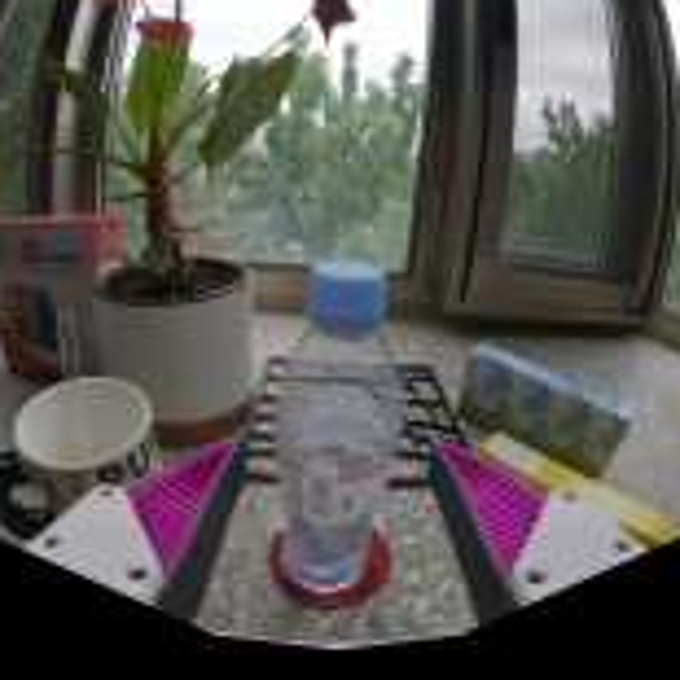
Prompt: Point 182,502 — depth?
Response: ~4.2 inches

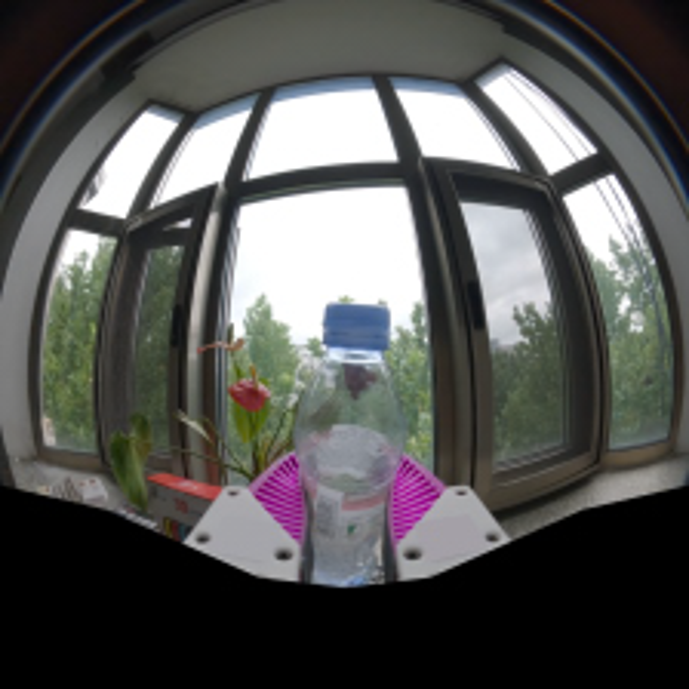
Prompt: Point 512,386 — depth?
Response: ~26.9 inches

